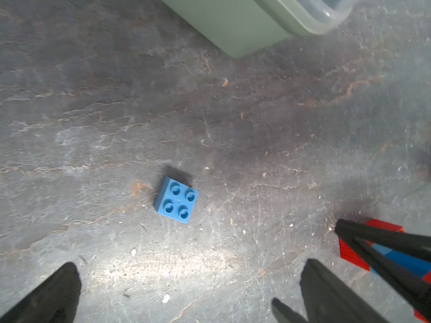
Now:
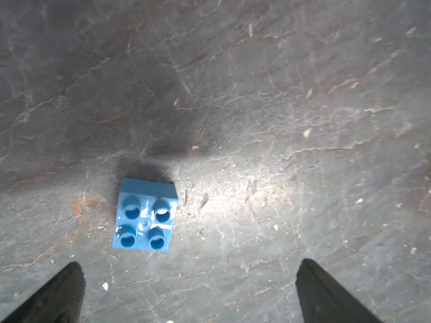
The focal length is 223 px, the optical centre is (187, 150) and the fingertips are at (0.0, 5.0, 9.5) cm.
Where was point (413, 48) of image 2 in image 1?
[314, 143]
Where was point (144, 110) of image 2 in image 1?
[186, 141]
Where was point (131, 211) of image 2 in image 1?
[175, 191]
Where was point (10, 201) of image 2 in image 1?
[98, 174]
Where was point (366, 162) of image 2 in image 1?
[294, 200]
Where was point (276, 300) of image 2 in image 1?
[239, 292]
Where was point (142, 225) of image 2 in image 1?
[178, 201]
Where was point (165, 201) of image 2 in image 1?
[192, 190]
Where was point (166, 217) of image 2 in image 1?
[191, 199]
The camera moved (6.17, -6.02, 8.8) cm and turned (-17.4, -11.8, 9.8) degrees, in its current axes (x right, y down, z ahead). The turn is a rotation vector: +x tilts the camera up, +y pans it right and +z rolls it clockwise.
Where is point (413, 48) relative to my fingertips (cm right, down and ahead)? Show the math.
Match in image 1: (314, 143)
Lens distortion: small
With the camera's turn undone = (314, 143) rotated by (17.4, 11.8, -9.8) degrees = (388, 32)
Shift in x = 388 − 413 = -25 px
Pixels from centre = 388 − 187 = 201 px
Depth = (focal length × move right − pixels from centre × move ahead) ÷ shift = (223 × 6.17 − 201 × 8.8) ÷ (-25) = (1375.91 − 1768.8) ÷ (-25) = -392.89 ÷ (-25) = 15.7 cm
Right of the camera ≈ 16.0 cm
Down from the camera ≈ -6.7 cm
From the fingertips = (right, down, depth) − fingertips = (16.0, -6.7, 15.7) − (0.0, 5.0, 9.5) = (16.0, -11.7, 6.2) cm
If I closed now, would that point be between the fingertips? no
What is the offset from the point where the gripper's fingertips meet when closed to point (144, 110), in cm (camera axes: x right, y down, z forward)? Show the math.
Match in image 1: (186, 141)
Lens distortion: small
With the camera's turn undone = (186, 141) rotated by (17.4, 11.8, -9.8) degrees = (226, 65)
Shift in x = 226 − 144 = 82 px
Pixels from centre = 226 − 187 = 39 px
Depth = (focal length × move right − pixels from centre × move ahead) ÷ shift = (223 × 6.17 − 39 × 8.8) ÷ 82 = (1375.91 − 343.2) ÷ 82 = 1032.71 ÷ 82 = 12.6 cm
Right of the camera ≈ -2.5 cm
Down from the camera ≈ -2.1 cm
From the fingertips = (right, down, depth) − fingertips = (-2.5, -2.1, 12.6) − (0.0, 5.0, 9.5) = (-2.5, -7.1, 3.1) cm
If I closed now, would that point be between the fingertips? no
